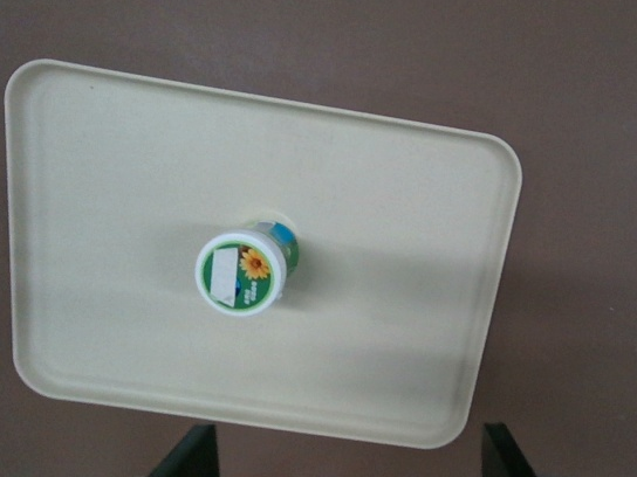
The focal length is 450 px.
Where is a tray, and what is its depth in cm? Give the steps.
Position in the image: (387, 201)
Edges: (9, 221), (493, 304)
Size in pixels = √((493 − 9)² + (304 − 221)²) = 491 px
True size ≈ 38.3 cm
Distance = focal length × true size ÷ size in pixels = 450 × 38.3 ÷ 491 = 35.1 cm
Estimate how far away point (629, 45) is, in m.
0.331
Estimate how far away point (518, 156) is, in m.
0.348
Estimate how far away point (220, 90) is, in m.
0.326
